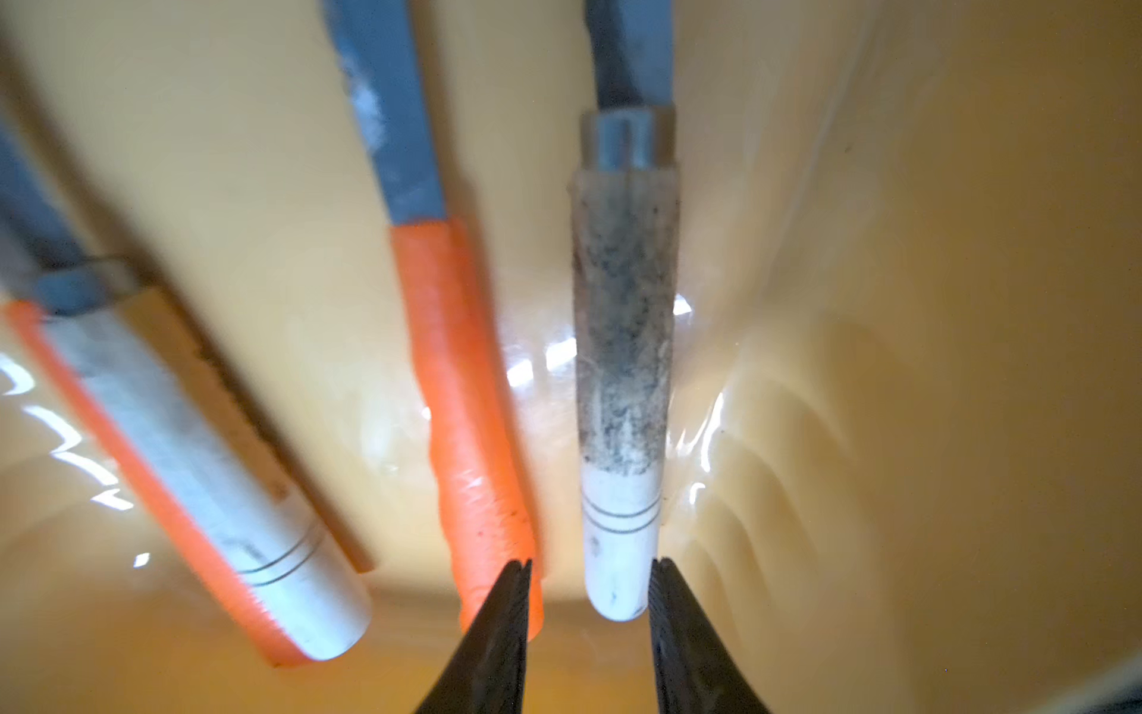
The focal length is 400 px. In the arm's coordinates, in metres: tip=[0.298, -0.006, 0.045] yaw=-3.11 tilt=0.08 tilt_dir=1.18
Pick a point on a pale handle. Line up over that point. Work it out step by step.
Pale handle: pixel (620, 432)
Spot straight below the gripper: (586, 516)
Gap right in the image ≈ 0.008 m
Gap up in the image ≈ 0.029 m
Image right, in the arm's axes = (cos(yaw), sin(yaw)) = (cos(-3.11), sin(-3.11)) = (-1.000, -0.032)
Image up, in the arm's axes = (-sin(yaw), cos(yaw)) = (0.032, -1.000)
Move = gap right × image right + gap up × image up = 0.008 × (-1.000, -0.032) + 0.029 × (0.032, -1.000) = (-0.007, -0.029) m
New position = tip + move = (0.298, -0.006) + (-0.007, -0.029) = (0.291, -0.035) m
Length of the move = √((-0.007)² + (-0.029)²) = 0.030 m
Lined up to begin with (within 0.02 m)? 0.030 ≥ 0.02, so no
